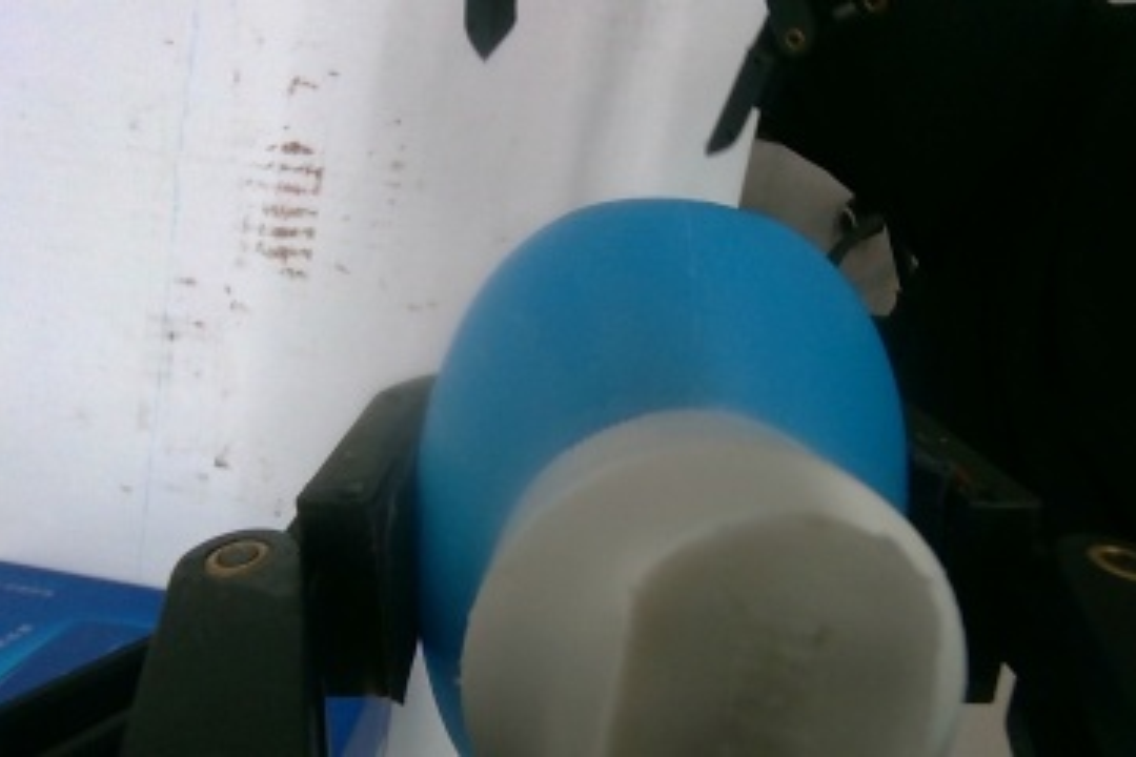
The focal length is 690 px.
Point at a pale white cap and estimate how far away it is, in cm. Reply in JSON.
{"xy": [714, 616], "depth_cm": 5.1}
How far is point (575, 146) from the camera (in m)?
0.367
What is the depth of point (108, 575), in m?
0.398
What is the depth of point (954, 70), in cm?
43.4
